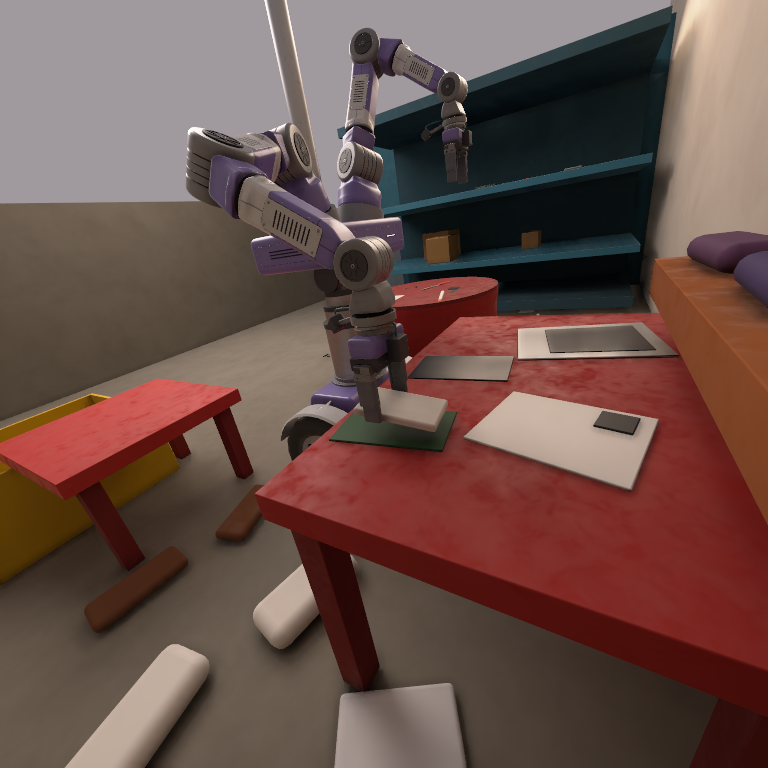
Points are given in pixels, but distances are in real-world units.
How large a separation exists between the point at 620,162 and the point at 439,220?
6.233ft

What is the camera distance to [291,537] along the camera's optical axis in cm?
107.2

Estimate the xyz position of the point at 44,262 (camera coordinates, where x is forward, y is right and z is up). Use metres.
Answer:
(2.621, -2.574, 0.921)

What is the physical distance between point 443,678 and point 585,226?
3.730 meters

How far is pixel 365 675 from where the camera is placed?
26.20 inches

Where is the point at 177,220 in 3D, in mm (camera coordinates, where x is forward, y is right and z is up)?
(3427, -2047, 1620)

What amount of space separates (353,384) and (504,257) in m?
2.268

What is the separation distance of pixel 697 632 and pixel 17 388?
3.724m

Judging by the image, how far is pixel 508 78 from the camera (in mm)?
2317

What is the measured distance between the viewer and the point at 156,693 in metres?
0.679

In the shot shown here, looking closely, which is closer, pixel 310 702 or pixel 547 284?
pixel 310 702

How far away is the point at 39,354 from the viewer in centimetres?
263.5

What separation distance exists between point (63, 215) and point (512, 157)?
3860 mm

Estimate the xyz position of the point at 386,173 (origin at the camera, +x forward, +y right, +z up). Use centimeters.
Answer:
(399.0, 2.9, 242.9)

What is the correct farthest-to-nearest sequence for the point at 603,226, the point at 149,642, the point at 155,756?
the point at 603,226 → the point at 149,642 → the point at 155,756

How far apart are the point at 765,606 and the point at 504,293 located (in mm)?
3229

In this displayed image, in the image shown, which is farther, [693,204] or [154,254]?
[154,254]

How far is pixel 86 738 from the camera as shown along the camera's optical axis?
0.680 meters

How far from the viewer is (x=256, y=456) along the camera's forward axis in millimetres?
1531

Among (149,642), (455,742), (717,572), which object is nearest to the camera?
(717,572)

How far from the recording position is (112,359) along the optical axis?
119.83 inches

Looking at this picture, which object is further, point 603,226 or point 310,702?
point 603,226

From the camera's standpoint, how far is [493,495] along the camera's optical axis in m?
0.424
